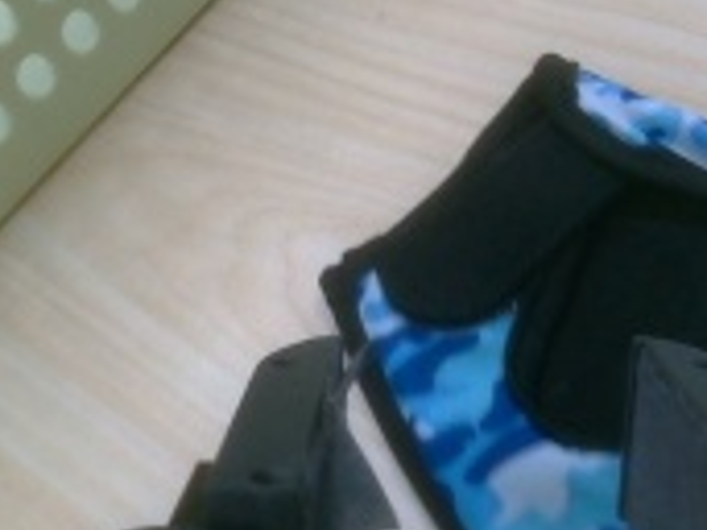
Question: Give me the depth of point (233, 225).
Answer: 19.9 centimeters

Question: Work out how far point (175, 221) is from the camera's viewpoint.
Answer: 20.5 centimeters

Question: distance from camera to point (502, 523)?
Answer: 13.7 centimeters

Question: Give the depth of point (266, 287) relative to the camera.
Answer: 18.7 centimeters

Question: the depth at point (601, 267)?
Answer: 15.5 centimeters

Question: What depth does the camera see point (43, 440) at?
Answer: 18.1 centimeters

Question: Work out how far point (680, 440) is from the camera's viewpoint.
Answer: 8.1 centimeters

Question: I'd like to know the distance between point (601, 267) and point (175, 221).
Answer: 9.7 centimeters

